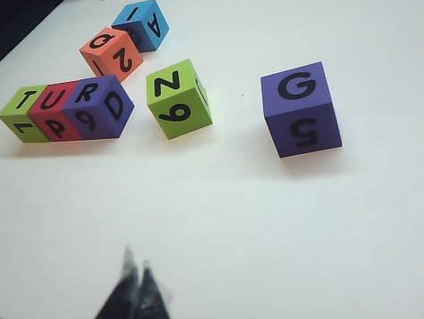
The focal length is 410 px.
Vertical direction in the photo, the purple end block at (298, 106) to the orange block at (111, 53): up.
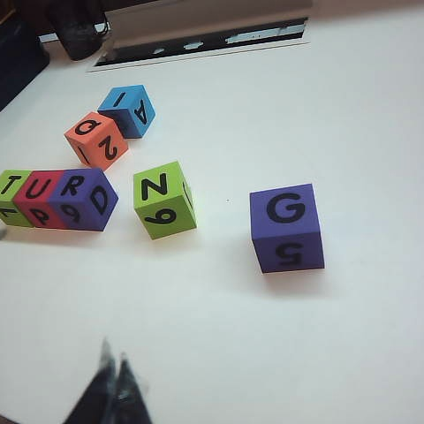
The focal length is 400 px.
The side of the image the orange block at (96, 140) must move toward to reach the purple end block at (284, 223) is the right.
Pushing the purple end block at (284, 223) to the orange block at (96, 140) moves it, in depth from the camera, farther
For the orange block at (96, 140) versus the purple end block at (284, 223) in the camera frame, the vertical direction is up.
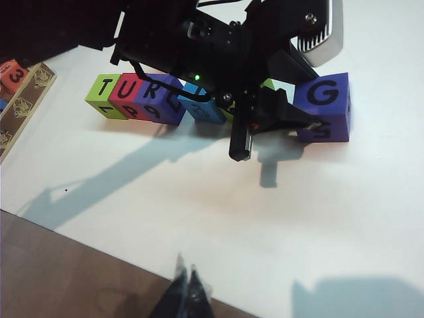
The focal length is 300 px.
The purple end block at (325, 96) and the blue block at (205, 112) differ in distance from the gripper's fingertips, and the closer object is the purple end block.
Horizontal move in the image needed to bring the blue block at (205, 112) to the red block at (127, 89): left.
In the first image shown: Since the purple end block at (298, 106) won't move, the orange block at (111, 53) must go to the right in the image to meet it.
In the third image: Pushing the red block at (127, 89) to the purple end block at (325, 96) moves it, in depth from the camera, closer
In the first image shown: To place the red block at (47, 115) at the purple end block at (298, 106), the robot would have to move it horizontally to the right in the image.
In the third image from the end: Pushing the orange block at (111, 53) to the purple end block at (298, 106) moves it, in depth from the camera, closer
